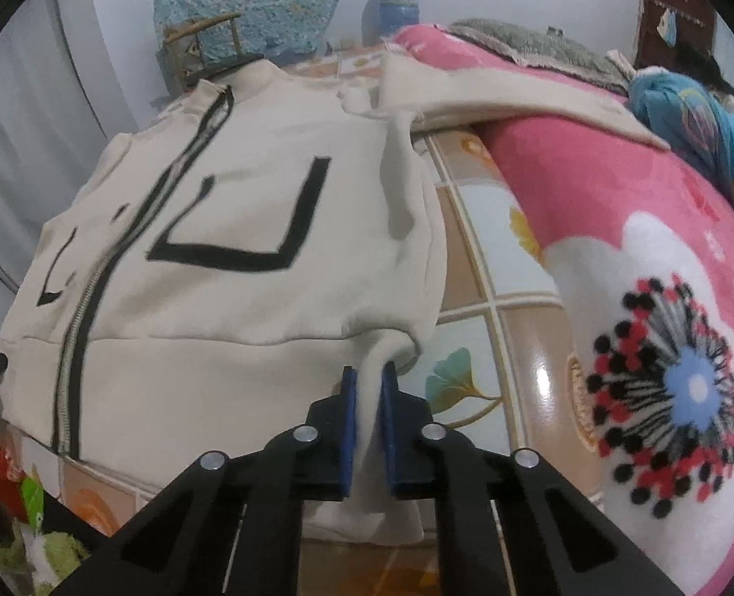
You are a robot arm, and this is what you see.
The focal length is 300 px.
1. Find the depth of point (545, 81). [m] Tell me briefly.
The depth at point (545, 81) is 0.272m.
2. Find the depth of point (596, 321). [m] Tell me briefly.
In camera coordinates, point (596, 321) has a depth of 0.129m.
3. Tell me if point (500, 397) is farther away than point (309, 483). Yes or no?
Yes
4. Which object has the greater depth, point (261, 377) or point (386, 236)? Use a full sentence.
Measured from the camera, the farther of point (261, 377) and point (386, 236) is point (386, 236).
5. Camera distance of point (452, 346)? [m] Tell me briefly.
The camera is separated from point (452, 346) by 0.127m.
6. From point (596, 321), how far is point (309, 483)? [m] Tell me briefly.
A string stretched from point (596, 321) to point (309, 483) would measure 0.156m.
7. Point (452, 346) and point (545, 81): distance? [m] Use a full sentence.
The actual distance between point (452, 346) and point (545, 81) is close to 0.394m.
